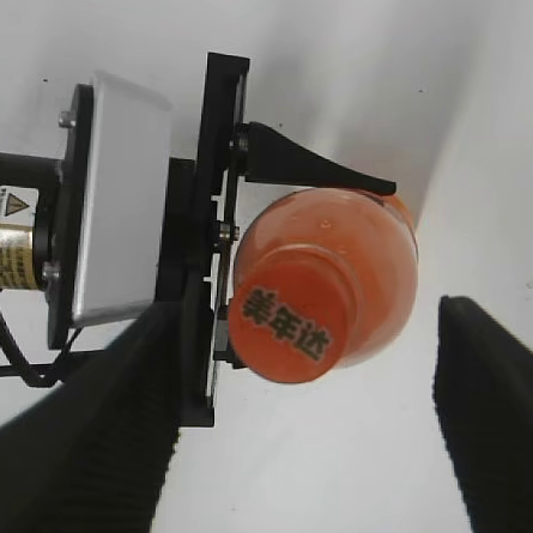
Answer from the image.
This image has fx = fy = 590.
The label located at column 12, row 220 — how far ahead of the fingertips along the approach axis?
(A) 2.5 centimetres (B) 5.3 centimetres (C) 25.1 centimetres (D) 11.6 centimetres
D
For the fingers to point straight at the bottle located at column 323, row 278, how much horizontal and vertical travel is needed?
right: 0.3 centimetres, then up: 0.1 centimetres
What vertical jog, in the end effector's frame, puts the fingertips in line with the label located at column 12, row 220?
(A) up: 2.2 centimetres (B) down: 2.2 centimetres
B
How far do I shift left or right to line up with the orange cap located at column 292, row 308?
left: 0.4 centimetres
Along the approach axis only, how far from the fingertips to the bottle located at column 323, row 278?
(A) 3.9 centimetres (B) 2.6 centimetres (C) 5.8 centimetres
B
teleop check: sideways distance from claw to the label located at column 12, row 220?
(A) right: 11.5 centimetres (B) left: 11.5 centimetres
B
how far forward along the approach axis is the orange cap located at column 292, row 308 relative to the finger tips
2.1 centimetres
